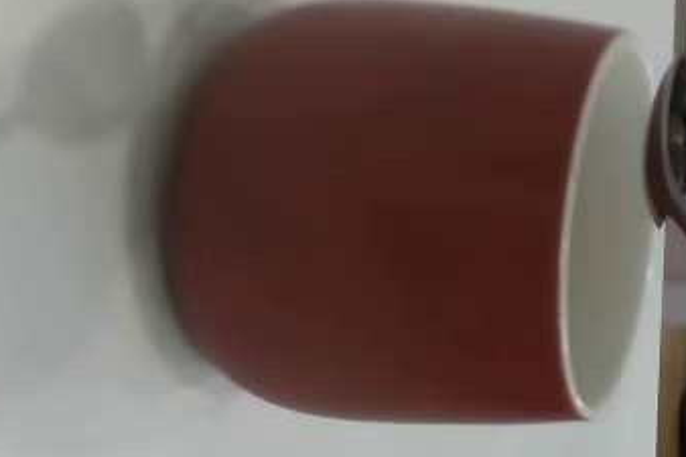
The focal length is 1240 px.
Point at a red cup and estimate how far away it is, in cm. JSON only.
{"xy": [408, 220], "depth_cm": 22.9}
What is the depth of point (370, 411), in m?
0.26
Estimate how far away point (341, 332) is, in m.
0.24
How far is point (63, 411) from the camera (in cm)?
24.1
